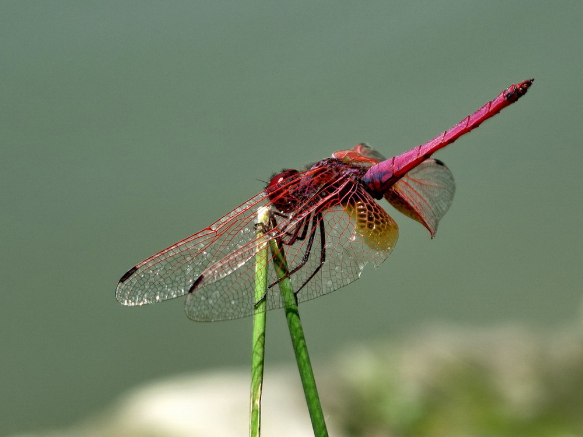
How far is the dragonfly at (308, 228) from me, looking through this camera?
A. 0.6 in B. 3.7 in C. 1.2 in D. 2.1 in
B
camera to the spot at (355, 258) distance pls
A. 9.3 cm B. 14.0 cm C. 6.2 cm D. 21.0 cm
A
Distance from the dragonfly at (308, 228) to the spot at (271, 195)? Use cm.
0.6 cm
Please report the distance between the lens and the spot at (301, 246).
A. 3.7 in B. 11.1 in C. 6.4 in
A
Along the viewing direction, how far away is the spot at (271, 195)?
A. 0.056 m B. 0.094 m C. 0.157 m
B
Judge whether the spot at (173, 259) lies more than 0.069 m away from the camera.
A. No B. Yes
B
